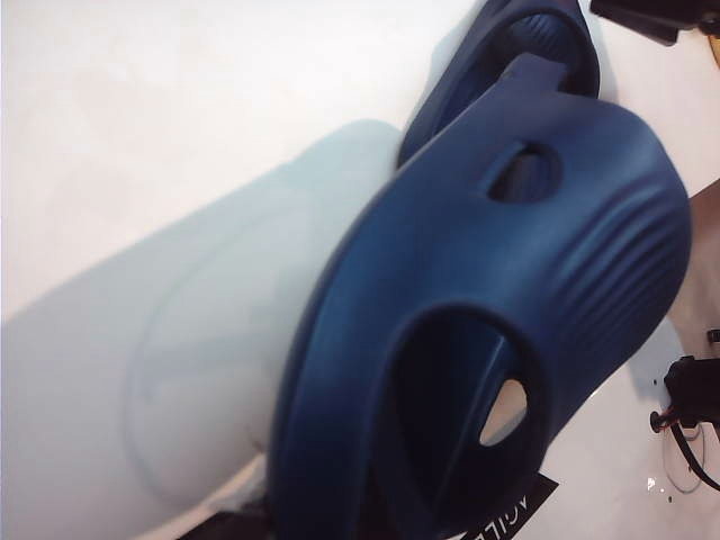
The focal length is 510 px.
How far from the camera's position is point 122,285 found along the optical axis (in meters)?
0.232

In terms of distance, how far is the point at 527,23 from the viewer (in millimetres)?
408

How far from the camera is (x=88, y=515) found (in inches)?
8.22

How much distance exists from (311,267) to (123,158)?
10.9 cm

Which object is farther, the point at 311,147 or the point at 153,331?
the point at 311,147

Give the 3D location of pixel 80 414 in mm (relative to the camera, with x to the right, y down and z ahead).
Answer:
(-120, 60, 214)

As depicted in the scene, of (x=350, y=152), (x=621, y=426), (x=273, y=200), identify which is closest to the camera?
(x=273, y=200)

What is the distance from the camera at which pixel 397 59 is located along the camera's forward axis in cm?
36.5

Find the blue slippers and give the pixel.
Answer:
(506,305)

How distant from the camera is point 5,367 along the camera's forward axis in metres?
0.202

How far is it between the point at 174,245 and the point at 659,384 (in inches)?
17.93

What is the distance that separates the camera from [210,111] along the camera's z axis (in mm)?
273

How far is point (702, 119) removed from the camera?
67.3 centimetres

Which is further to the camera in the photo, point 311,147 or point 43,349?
point 311,147

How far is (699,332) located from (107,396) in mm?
574

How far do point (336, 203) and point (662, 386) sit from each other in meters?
0.379

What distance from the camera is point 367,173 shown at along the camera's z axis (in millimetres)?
329

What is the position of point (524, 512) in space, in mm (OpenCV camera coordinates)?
(107, 167, 355)
